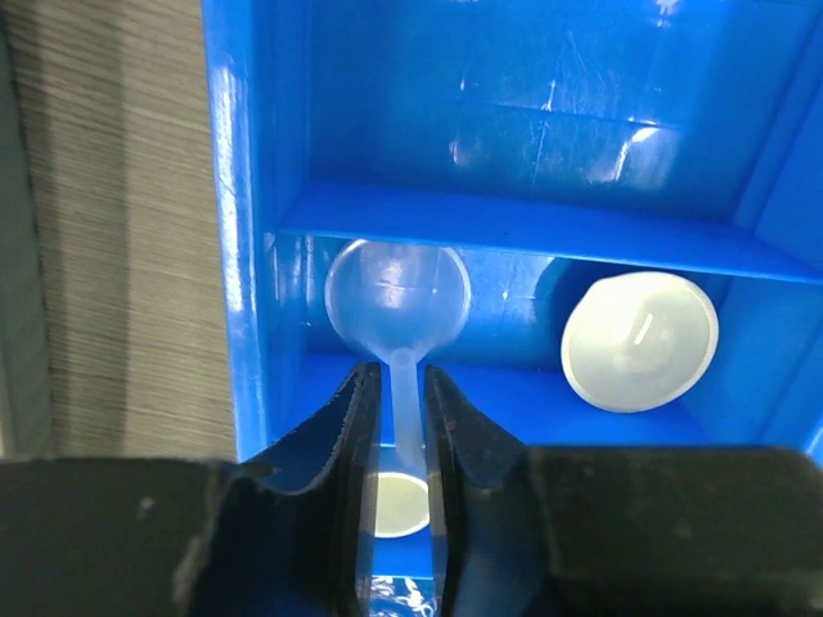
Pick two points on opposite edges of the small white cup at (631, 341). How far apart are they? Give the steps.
Actual size: about 6.4 cm
Endpoints: (562, 341), (716, 341)
Size in pixels = 716 - 562 = 154 px
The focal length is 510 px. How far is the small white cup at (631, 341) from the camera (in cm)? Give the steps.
Depth = focal length * actual size / size in pixels = 510 * 6.4 / 154 = 21.2 cm
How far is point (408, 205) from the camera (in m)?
0.184
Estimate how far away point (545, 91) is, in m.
0.190
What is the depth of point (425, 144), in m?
0.198
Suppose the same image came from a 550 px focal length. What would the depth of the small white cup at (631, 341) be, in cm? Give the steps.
Depth = focal length * actual size / size in pixels = 550 * 6.4 / 154 = 22.9 cm
